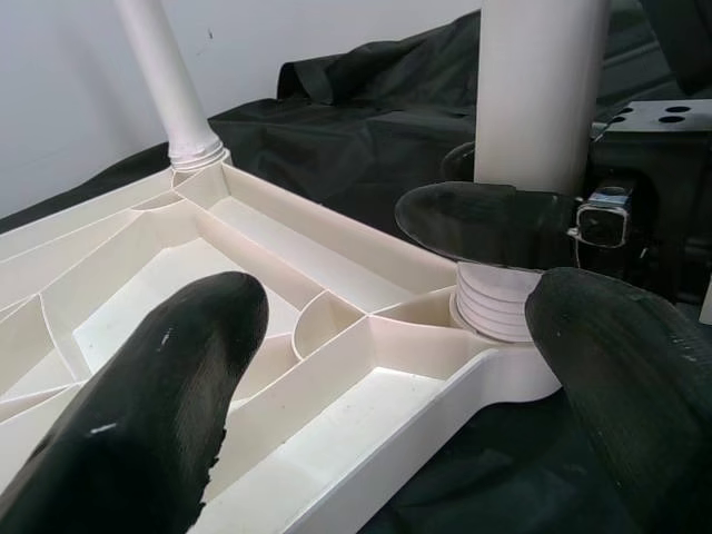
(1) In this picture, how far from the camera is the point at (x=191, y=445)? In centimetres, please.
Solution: 6.5
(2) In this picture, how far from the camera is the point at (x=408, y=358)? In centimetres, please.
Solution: 19.8
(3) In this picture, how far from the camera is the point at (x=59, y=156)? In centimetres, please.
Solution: 52.5
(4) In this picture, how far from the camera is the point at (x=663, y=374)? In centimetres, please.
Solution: 6.1
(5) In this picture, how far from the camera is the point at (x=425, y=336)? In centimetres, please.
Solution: 18.7
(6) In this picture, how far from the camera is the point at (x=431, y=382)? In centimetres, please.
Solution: 19.6
